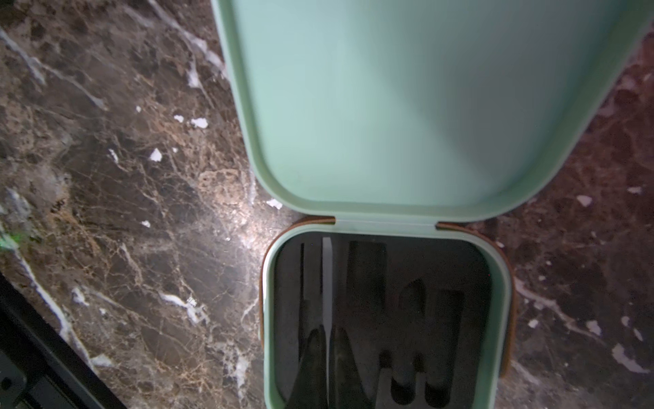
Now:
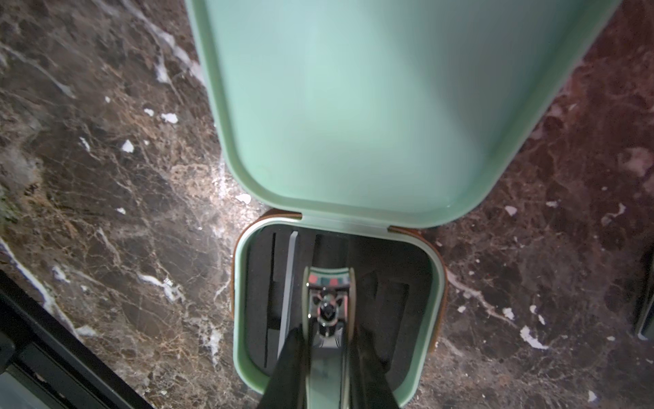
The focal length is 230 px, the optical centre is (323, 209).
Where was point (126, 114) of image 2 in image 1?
[156, 122]
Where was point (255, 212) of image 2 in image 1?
[288, 218]
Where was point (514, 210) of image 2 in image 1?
[588, 199]
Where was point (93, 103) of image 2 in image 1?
[125, 113]
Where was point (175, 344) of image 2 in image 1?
[196, 374]
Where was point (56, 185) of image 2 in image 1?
[82, 200]
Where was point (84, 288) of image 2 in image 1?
[103, 312]
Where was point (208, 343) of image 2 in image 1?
[234, 372]
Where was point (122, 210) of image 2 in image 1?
[146, 223]
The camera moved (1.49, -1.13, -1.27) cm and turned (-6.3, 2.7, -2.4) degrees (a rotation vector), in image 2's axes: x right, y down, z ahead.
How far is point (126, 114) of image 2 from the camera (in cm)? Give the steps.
Match in image 1: (156, 122)
Lens distortion: small
Corrected for the turn = (156, 122) rotated by (6.3, -2.7, 2.4) degrees = (134, 80)
Disparity in y = 80 − 114 = -34 px
Pixels from centre = 80 − 209 = -129 px
Depth = (focal length × move down − pixels from centre × move ahead) ÷ disparity = (230 × (-1.13) − (-129) × (-1.27)) ÷ (-34) = (-259.9 − 163.83) ÷ (-34) = -423.73 ÷ (-34) = 12.5 cm
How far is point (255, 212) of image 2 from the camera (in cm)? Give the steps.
Match in image 1: (288, 218)
Lens distortion: small
Corrected for the turn = (288, 218) rotated by (6.3, -2.7, 2.4) degrees = (277, 191)
Disparity in x = 277 − 255 = 22 px
Pixels from centre = 277 − 323 = -46 px
Depth = (focal length × move right − pixels from centre × move ahead) ÷ disparity = (230 × 1.49 − (-46) × (-1.27)) ÷ 22 = (342.7 − 58.42) ÷ 22 = 284.28 ÷ 22 = 12.9 cm
